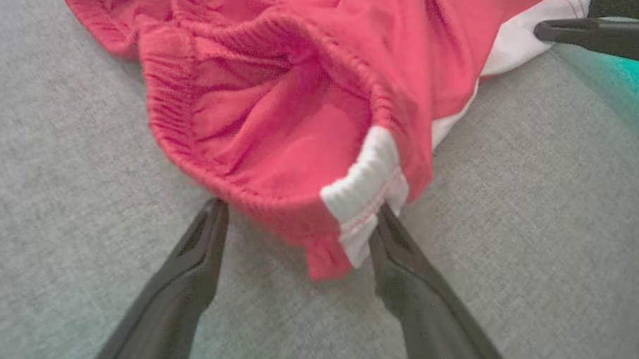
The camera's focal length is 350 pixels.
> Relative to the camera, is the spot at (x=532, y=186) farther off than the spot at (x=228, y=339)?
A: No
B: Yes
B
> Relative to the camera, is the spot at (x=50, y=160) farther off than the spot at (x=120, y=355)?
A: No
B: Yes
B
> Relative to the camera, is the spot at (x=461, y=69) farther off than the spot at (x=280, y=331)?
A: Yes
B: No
A
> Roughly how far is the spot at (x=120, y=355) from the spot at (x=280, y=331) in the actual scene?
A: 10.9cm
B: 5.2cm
B
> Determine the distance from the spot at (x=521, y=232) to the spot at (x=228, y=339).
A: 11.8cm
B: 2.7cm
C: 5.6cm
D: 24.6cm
A
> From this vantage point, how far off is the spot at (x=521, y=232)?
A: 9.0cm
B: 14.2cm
B
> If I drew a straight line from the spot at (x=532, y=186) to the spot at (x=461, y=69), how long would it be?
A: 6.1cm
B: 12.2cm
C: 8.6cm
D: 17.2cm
A
